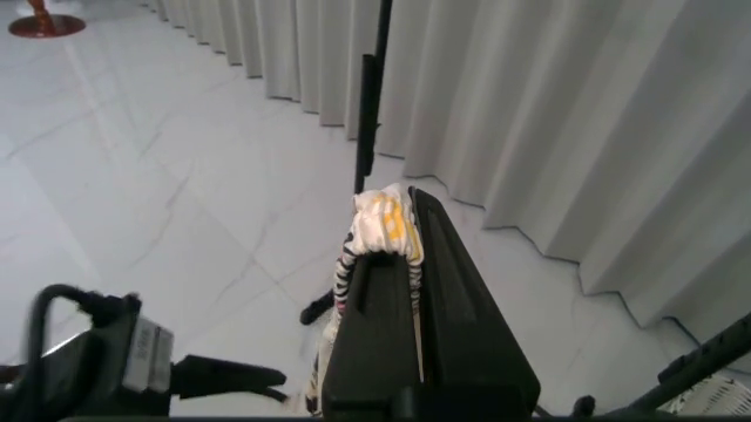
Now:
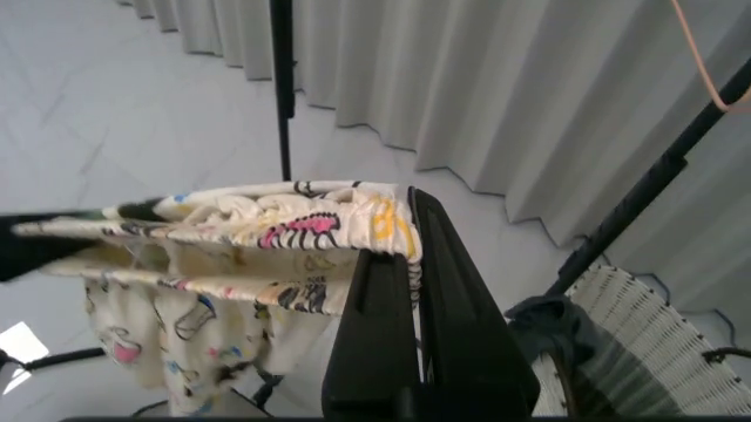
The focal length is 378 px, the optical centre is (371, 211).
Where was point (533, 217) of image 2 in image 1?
[611, 290]
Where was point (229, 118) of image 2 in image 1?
[302, 163]
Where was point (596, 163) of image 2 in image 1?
[694, 242]
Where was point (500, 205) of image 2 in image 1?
[573, 273]
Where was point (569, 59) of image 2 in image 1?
[666, 129]
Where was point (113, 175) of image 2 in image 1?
[192, 211]
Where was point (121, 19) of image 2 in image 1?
[212, 66]
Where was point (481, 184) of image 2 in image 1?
[554, 249]
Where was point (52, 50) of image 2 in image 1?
[155, 92]
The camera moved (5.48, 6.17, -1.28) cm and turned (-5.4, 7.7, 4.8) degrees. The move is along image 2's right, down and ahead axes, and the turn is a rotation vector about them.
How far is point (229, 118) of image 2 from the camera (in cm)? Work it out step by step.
Same point in image 1: (302, 163)
Lens distortion: small
Corrected for the turn = (302, 163) rotated by (5.4, -7.7, -4.8) degrees = (241, 132)
Parallax in y = 132 − 118 = 14 px
Pixels from centre = 132 − 211 = -79 px
Depth = (focal length × move down − pixels from centre × move ahead) / parallax = (378 × 6.17 − (-79) × (-1.28)) / 14 = (2332.26 − 101.12) / 14 = 2231.14 / 14 = 159.4 cm
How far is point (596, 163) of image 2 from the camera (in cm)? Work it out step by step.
Same point in image 1: (694, 242)
Lens distortion: too large to triangulate
Estimated depth ≈ 113.0 cm
